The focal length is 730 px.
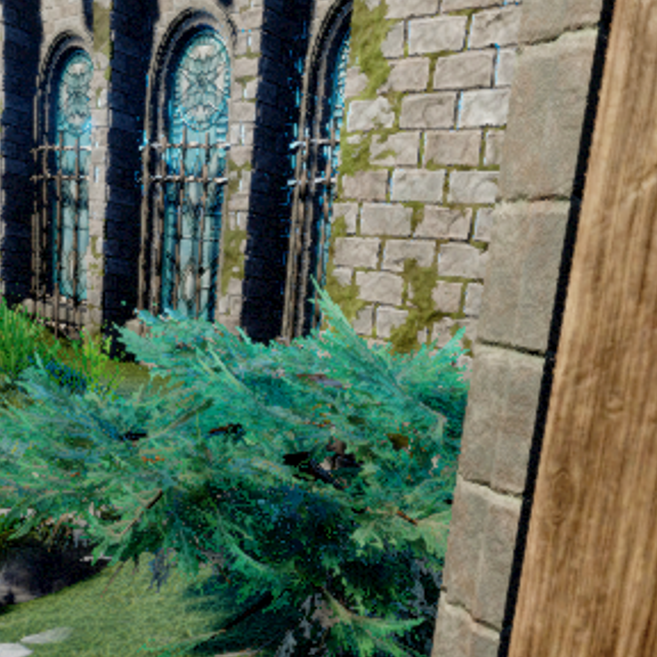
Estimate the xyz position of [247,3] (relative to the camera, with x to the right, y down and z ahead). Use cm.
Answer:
(-80, -351, 927)

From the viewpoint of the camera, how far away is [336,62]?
8.99 m

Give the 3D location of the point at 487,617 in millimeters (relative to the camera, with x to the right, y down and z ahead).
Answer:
(210, 383, 902)

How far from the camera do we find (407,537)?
237cm

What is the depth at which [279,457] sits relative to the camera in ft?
8.58

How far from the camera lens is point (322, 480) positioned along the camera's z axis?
2925mm

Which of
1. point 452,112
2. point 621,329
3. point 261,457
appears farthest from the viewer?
point 452,112

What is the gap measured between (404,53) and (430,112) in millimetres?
381

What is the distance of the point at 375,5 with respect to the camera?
450 cm

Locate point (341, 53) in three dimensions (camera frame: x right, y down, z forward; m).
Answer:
(0.23, -2.96, 8.96)

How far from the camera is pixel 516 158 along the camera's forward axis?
0.94m

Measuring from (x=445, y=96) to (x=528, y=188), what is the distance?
11.1 feet

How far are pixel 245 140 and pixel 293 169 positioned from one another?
2.00ft

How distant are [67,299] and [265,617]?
9.92 metres

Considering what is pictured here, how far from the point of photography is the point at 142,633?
322 centimetres

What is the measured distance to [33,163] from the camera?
13543mm

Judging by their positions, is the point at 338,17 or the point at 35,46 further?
the point at 35,46

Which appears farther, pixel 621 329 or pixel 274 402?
pixel 274 402

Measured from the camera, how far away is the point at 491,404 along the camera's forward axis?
944 mm

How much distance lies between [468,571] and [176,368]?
2.65 m

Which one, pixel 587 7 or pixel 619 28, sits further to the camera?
pixel 587 7

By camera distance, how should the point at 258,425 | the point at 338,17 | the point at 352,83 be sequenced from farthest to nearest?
the point at 338,17, the point at 352,83, the point at 258,425

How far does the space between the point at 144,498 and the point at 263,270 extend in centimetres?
714
